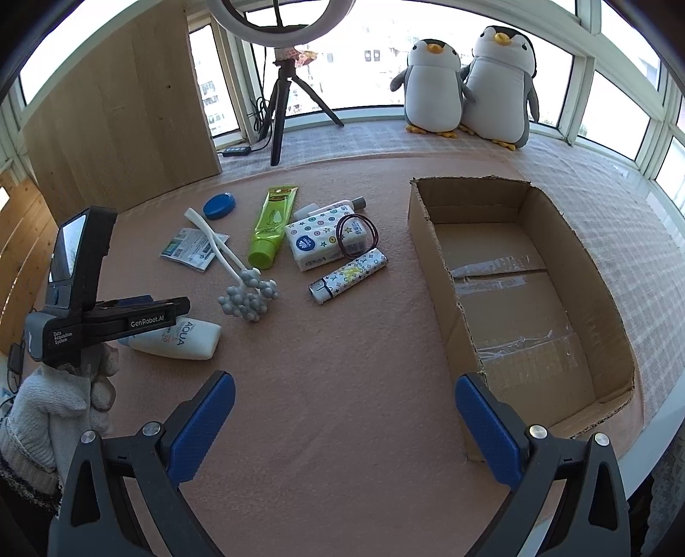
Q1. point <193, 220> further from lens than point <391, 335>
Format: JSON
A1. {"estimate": true}

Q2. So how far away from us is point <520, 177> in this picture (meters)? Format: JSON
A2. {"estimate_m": 0.351}

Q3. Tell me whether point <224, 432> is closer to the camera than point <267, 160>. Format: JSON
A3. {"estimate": true}

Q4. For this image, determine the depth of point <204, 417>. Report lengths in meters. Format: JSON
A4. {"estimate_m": 0.077}

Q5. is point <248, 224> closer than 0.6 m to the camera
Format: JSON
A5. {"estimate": true}

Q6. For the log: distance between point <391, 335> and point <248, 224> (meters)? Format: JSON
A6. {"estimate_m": 0.231}

